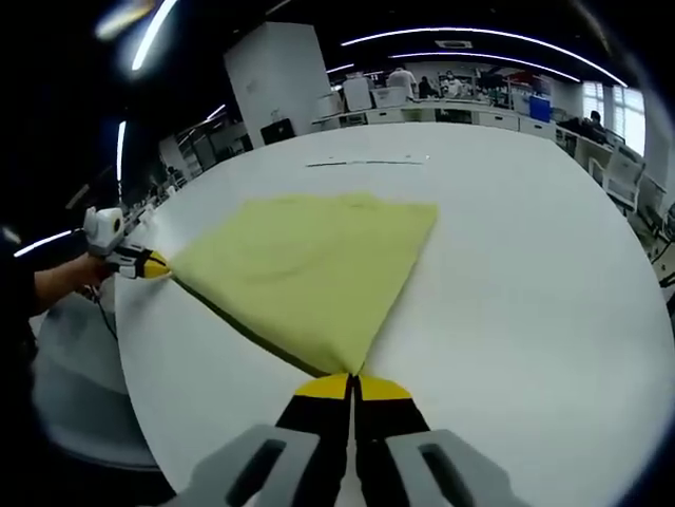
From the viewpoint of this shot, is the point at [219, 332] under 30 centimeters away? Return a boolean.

true

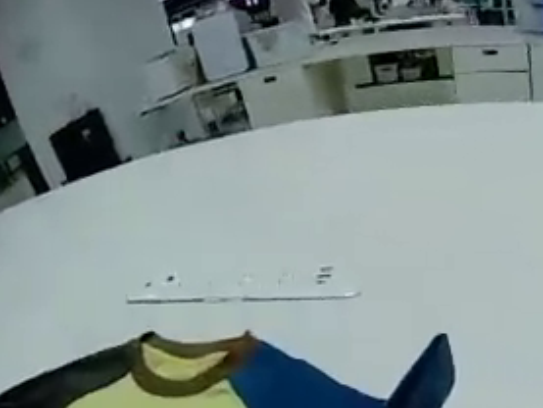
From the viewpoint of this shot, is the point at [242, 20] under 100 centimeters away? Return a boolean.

false

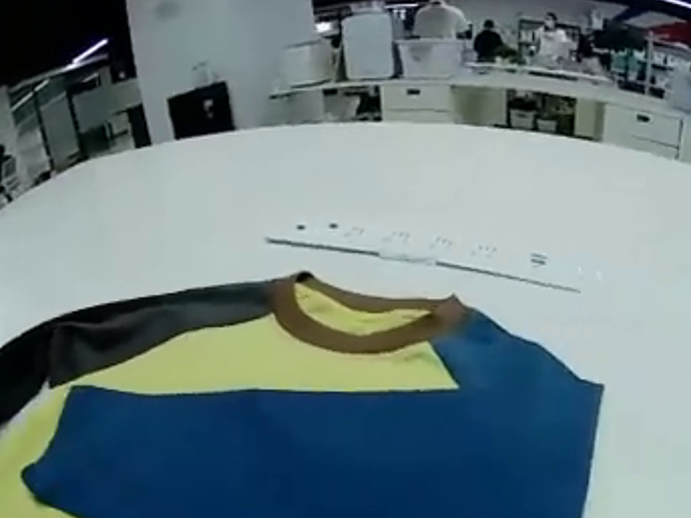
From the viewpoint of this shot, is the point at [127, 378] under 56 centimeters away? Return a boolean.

true

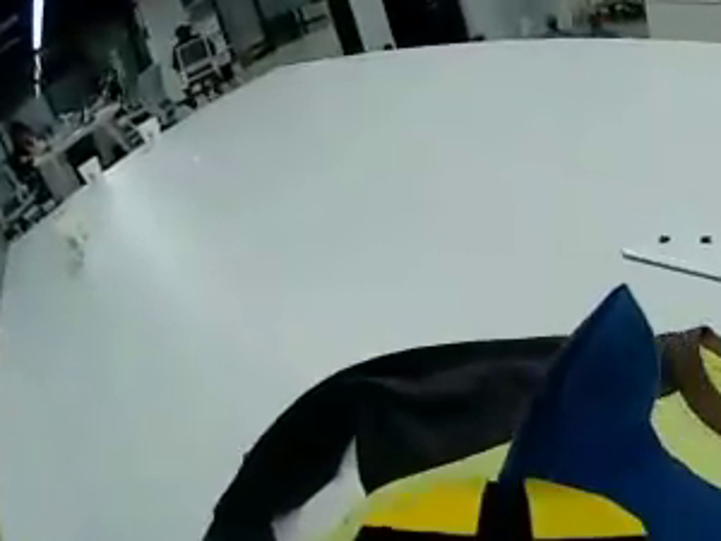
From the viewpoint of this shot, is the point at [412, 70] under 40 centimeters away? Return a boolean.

false

